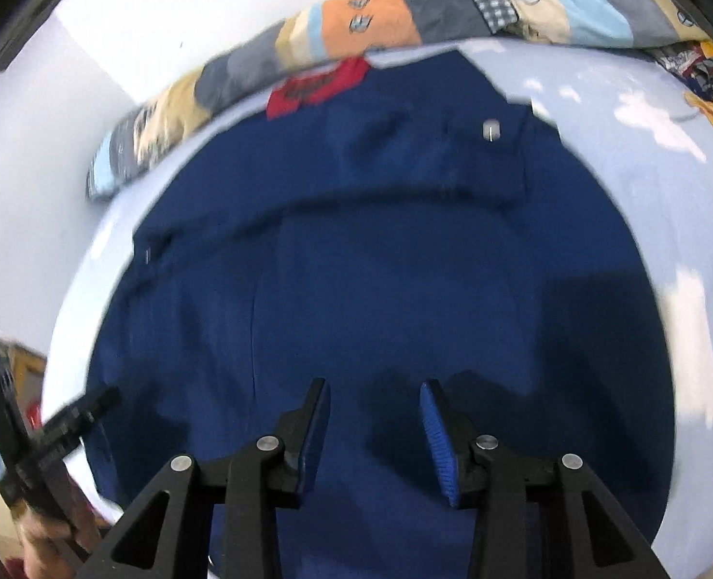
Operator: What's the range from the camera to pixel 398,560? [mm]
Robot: 104mm.
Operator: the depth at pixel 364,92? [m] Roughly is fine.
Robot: 0.30m.
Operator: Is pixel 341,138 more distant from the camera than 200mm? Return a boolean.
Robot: True
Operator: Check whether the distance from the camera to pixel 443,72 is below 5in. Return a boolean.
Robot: False
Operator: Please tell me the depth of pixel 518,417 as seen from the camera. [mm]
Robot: 123mm.
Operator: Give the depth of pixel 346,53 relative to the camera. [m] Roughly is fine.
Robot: 0.43m.
